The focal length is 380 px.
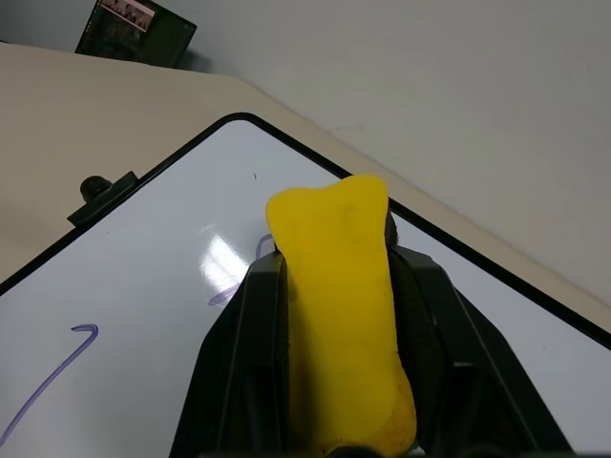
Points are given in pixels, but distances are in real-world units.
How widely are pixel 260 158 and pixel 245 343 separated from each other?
4.54 inches

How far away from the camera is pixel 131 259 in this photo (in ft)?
0.480

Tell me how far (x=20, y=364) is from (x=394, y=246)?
0.132m

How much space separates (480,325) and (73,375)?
0.128 meters

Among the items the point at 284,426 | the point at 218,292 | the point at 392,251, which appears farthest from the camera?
the point at 218,292

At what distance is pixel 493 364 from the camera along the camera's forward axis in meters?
0.062

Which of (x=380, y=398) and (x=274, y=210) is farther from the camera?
(x=274, y=210)

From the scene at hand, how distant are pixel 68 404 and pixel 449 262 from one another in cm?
13.5

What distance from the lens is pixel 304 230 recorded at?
9.8 centimetres

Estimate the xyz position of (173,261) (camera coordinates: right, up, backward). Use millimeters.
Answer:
(-49, -13, -145)

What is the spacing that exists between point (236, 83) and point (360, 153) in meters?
0.292

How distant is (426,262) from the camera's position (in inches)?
3.33

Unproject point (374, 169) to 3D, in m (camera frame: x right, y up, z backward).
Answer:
(0.125, 0.101, -0.640)

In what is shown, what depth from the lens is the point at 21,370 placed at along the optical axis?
0.419ft

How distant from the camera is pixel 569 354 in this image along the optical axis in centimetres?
11.2

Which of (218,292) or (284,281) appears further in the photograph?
(218,292)

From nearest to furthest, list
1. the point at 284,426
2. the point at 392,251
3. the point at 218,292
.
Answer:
the point at 284,426, the point at 392,251, the point at 218,292

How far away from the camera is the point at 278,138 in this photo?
17.1cm

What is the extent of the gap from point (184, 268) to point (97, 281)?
0.110ft

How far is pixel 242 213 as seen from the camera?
15.4 cm

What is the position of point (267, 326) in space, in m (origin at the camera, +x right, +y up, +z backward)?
(-0.006, -0.017, -0.067)

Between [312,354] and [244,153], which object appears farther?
[244,153]

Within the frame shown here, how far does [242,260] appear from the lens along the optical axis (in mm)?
143
